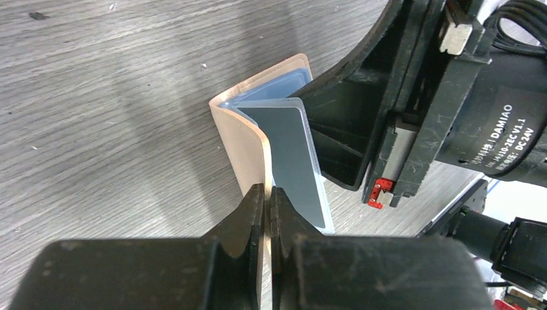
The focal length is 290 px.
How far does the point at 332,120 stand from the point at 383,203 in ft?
0.17

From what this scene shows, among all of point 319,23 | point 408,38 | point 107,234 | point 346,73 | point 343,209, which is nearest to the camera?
point 408,38

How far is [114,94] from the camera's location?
0.15 meters

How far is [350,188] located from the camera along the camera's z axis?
0.16m

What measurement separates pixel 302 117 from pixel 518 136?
3.52 inches

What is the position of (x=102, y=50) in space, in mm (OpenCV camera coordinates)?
(-85, -52, 143)

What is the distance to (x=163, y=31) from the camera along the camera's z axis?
0.515 feet

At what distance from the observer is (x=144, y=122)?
0.16 m

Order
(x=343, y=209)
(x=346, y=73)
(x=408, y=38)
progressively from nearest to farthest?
(x=408, y=38)
(x=346, y=73)
(x=343, y=209)

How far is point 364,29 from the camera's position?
0.806ft

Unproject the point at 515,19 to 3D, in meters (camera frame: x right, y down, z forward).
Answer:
(0.094, -0.052, 0.113)

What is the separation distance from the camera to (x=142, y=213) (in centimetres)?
17.6

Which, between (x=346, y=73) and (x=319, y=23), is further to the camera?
(x=319, y=23)

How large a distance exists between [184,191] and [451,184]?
406mm

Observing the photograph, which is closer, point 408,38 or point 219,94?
point 408,38

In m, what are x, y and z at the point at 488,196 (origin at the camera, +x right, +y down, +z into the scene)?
(0.402, 0.078, 0.544)

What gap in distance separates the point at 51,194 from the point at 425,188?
39.6 centimetres

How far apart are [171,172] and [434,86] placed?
14.7 centimetres

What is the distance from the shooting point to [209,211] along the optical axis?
20.3 centimetres

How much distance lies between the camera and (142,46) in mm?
153

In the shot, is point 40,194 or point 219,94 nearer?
point 40,194

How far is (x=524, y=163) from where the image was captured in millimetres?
118

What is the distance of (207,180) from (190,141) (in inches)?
1.19
